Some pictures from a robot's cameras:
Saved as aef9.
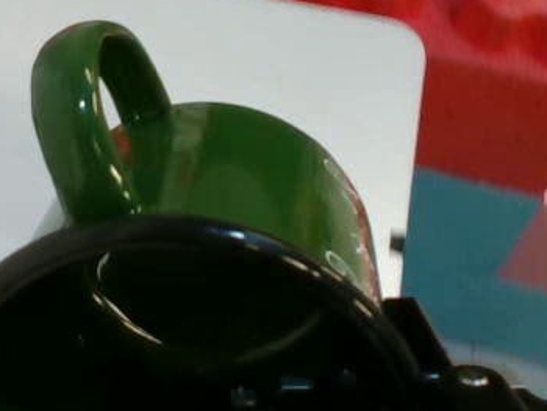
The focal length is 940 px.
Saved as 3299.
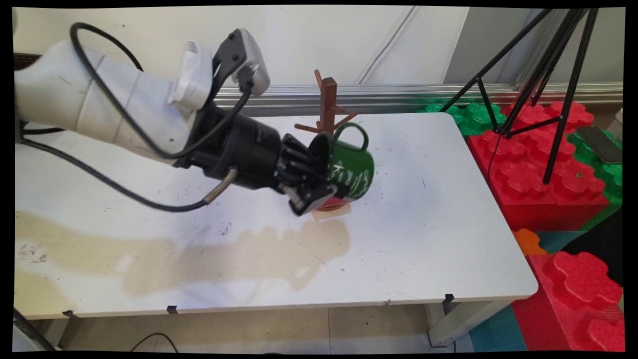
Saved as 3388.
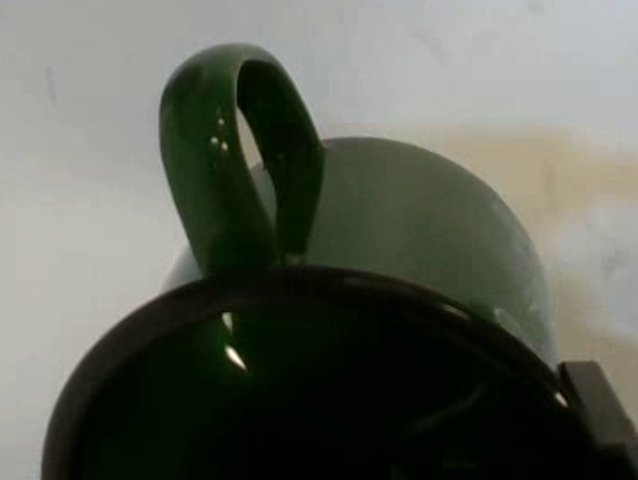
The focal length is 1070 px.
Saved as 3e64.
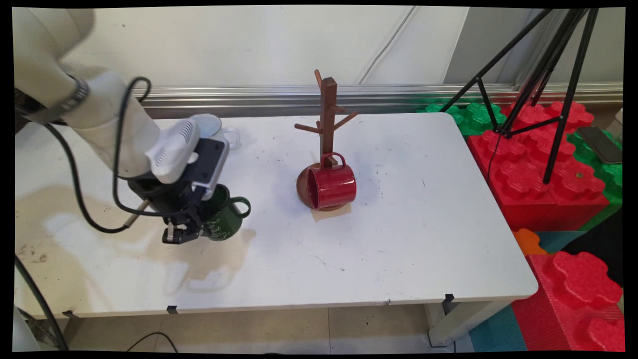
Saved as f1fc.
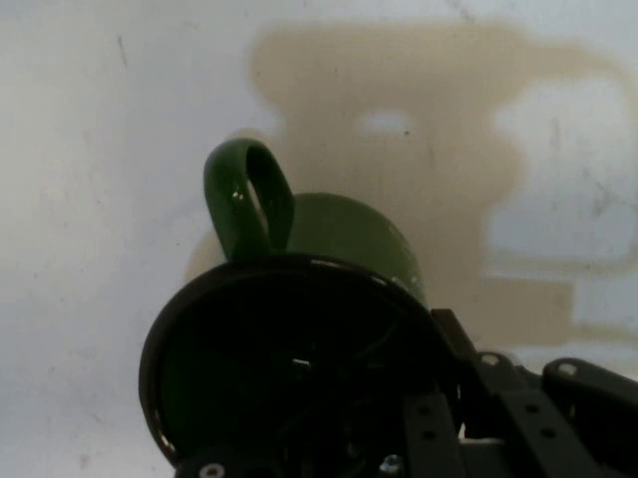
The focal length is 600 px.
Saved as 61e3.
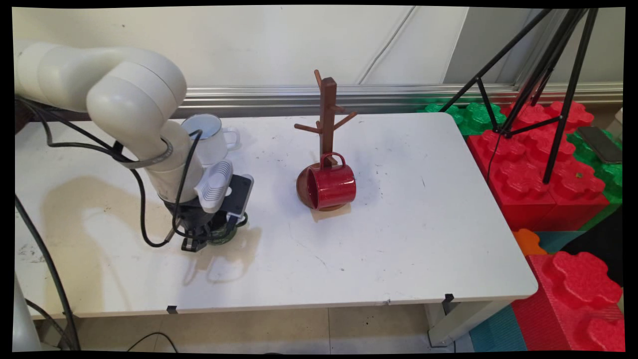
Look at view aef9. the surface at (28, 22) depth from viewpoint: 0.660 meters
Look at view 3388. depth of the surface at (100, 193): 0.340 meters
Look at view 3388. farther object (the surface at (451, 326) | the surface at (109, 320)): the surface at (109, 320)
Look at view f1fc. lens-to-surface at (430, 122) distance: 0.214 meters
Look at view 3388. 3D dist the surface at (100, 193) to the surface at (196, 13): 0.064 meters
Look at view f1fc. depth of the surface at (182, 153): 0.227 meters
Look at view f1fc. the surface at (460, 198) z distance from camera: 0.223 meters
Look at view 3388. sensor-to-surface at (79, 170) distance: 0.340 meters
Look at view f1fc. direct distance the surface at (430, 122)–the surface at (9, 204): 0.167 meters
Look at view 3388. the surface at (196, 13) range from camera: 0.327 meters
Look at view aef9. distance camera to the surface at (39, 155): 0.592 meters
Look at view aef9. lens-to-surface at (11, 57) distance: 0.639 meters
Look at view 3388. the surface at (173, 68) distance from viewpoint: 0.330 meters
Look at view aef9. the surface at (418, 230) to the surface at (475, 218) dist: 0.069 meters
